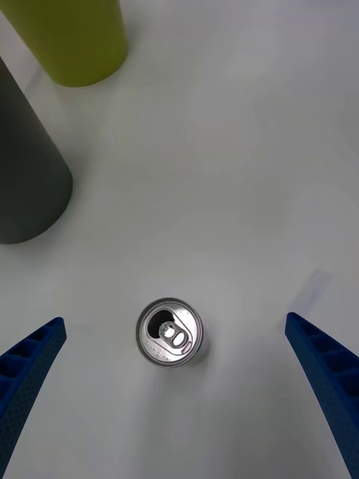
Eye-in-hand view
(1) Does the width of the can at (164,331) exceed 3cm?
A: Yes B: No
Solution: A: Yes
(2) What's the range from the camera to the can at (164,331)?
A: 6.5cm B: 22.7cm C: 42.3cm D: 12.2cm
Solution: B: 22.7cm
